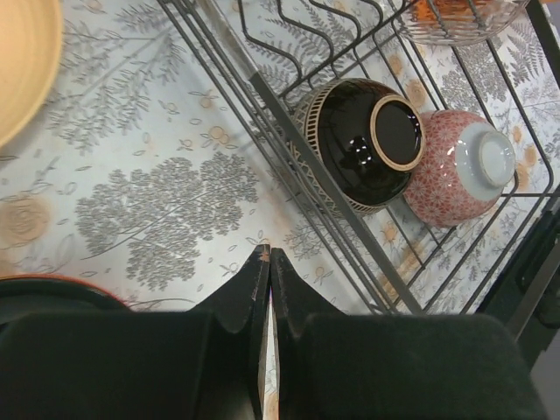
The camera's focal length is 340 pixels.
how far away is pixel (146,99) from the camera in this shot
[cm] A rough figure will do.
It's about 24cm away.
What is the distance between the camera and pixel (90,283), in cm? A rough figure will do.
Roughly 22cm.
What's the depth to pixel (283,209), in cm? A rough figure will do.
29cm.
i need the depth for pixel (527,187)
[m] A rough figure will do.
It's about 0.45m away.
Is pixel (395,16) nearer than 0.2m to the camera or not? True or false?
false
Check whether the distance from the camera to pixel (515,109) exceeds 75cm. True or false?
false
